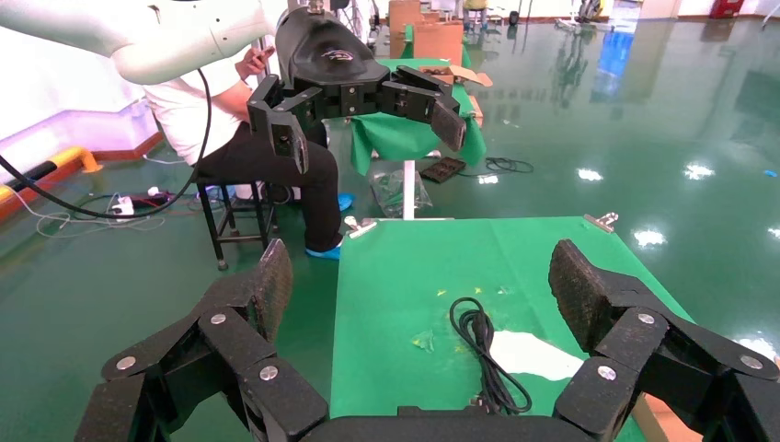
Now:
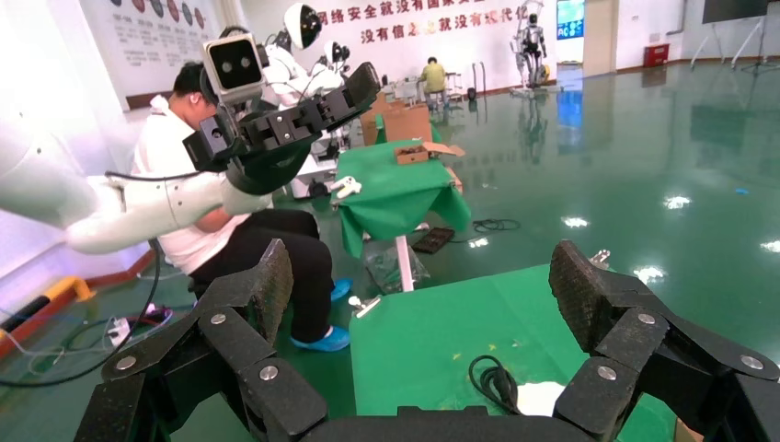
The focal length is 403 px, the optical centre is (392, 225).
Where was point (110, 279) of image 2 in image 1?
[117, 156]
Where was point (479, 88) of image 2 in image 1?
[523, 13]
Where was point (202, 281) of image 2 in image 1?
[205, 174]
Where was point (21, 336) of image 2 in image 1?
[29, 197]
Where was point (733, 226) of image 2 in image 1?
[749, 208]
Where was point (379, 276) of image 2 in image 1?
[382, 197]
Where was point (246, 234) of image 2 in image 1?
[253, 133]
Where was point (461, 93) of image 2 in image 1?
[502, 15]
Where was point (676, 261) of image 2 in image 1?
[682, 232]
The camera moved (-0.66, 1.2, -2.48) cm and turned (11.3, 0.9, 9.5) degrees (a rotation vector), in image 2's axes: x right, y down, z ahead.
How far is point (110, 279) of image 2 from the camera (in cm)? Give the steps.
In image 1: (117, 156)
Lens distortion: small
Corrected for the turn = (117, 156) rotated by (-11.3, -0.9, -9.5) degrees = (107, 283)
Parallax in y = 283 - 279 = 4 px, too small to triangulate
Depth ≈ 292.4 cm
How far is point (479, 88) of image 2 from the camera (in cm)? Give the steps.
In image 1: (523, 13)
Lens distortion: small
Corrected for the turn = (523, 13) rotated by (-11.3, -0.9, -9.5) degrees = (478, 90)
Parallax in y = 90 - 88 = 2 px, too small to triangulate
Depth ≈ 606.3 cm
